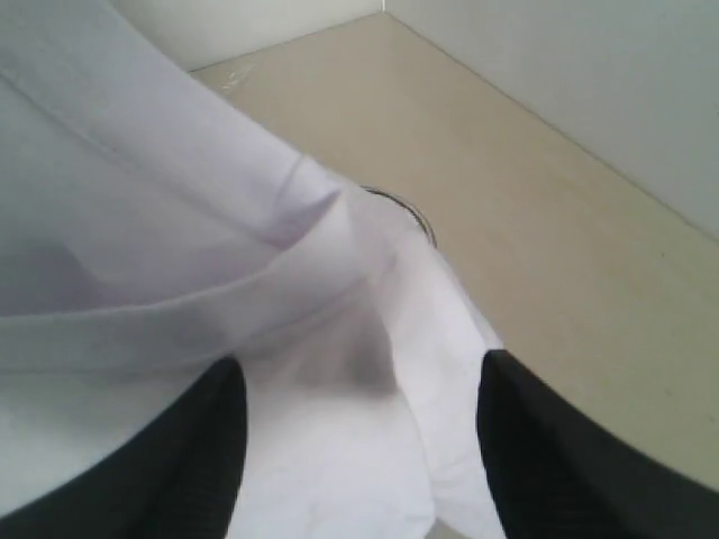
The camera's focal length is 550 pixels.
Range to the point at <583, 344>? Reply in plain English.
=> The distance from the camera to the point at <583, 344> is 48.9 cm.
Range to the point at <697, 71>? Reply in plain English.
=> The distance from the camera to the point at <697, 71> is 46.1 cm.
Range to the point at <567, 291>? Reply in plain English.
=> The distance from the camera to the point at <567, 291> is 53.5 cm.
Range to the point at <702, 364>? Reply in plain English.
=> The distance from the camera to the point at <702, 364> is 46.9 cm.
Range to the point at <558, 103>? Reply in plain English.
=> The distance from the camera to the point at <558, 103> is 62.2 cm.
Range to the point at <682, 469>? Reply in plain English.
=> The distance from the camera to the point at <682, 469> is 40.5 cm.
